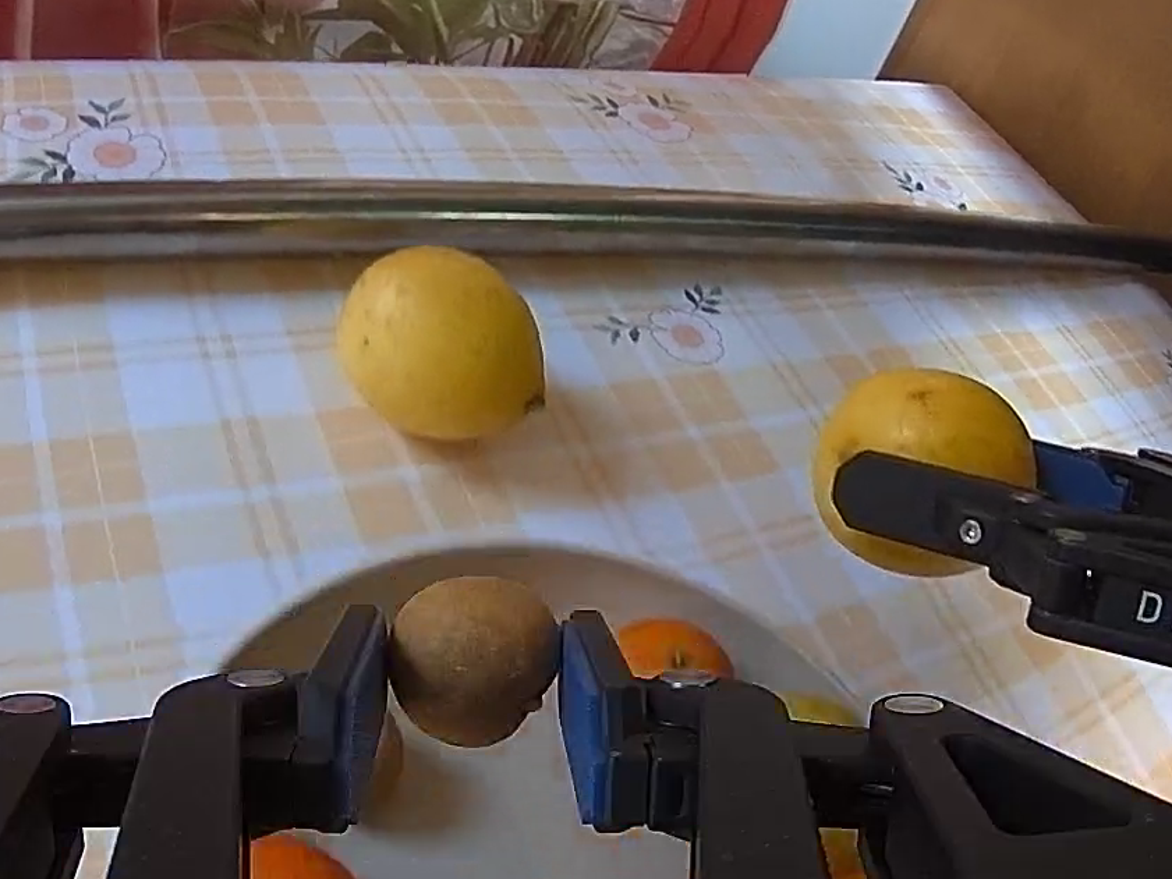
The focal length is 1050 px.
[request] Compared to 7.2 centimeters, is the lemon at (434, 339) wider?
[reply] no
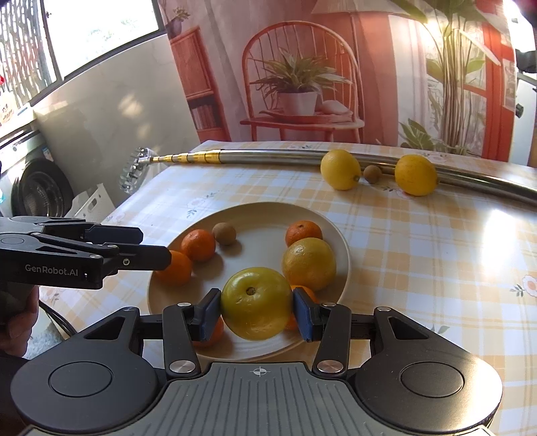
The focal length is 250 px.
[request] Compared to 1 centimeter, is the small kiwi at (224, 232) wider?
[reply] yes
